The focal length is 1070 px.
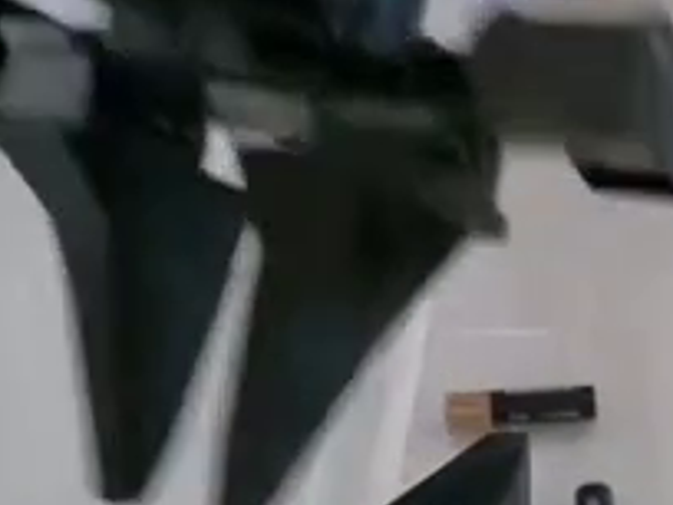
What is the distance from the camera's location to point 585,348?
32.6cm

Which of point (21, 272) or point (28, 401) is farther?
point (21, 272)

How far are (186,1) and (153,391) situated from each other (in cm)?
7.6

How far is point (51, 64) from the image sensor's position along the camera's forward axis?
223 mm

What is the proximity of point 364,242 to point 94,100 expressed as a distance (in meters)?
0.059

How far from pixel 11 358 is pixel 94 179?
0.535ft

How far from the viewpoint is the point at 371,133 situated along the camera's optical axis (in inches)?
7.34

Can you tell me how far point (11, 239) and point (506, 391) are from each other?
0.663ft

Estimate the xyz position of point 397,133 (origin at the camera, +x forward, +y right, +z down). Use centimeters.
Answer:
(18.5, 1.1, -2.0)

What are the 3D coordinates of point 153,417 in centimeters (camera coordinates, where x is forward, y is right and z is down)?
(22.5, -3.5, 3.3)

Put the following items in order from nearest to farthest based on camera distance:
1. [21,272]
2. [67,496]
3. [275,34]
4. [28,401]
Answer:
1. [275,34]
2. [67,496]
3. [28,401]
4. [21,272]

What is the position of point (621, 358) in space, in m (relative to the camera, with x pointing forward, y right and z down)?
(0.321, 0.088, 0.033)

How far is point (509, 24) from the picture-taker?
171mm

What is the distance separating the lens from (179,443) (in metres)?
0.322

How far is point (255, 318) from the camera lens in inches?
7.94

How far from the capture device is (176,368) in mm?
232

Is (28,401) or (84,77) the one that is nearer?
(84,77)

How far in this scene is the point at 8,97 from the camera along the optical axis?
0.734 ft

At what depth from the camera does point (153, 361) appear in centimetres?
22.7

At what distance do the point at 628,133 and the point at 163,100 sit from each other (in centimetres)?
10.3

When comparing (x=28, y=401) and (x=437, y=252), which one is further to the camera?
(x=28, y=401)

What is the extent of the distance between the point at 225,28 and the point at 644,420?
0.554 ft

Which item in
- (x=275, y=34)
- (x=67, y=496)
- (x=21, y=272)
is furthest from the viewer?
(x=21, y=272)
